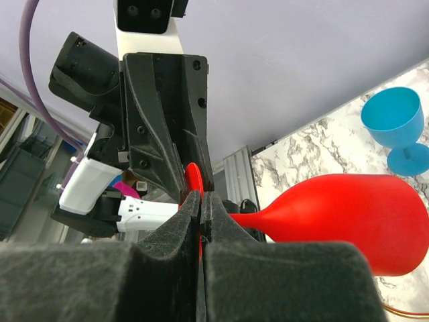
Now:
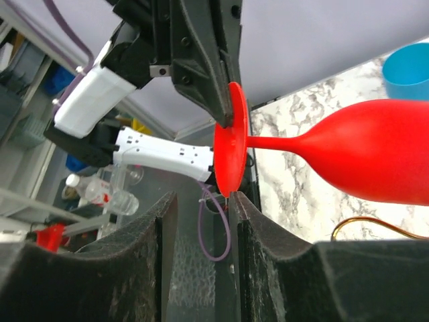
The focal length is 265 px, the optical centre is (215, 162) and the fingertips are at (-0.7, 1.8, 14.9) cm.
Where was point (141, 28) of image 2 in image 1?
[115, 126]
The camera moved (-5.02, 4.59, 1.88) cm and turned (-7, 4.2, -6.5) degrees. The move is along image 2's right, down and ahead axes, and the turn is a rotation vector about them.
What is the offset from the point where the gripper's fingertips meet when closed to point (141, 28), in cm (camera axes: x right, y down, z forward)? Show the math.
Match in image 1: (115, 126)
Lens distortion: small
Without the rotation = (115, 126) rotated by (7, -4.2, 6.5) degrees = (96, 78)
Disparity in y = 78 - 28 = 50 px
Pixels from centre = 78 - 162 = -84 px
Depth = (focal length * move down - pixels from centre * move ahead) / disparity = (265 * 4.59 - (-84) * 1.88) / 50 = (1216.35 - (-157.92)) / 50 = 1374.27 / 50 = 27.5 cm
Right of the camera: about -7.8 cm
Down from the camera: about -14.0 cm
Offset = (right, down, depth) - fingertips = (-7.8, -14.0, 27.5) - (-0.7, 1.8, 14.9) = (-7.1, -15.8, 12.6) cm
Between the fingers? no
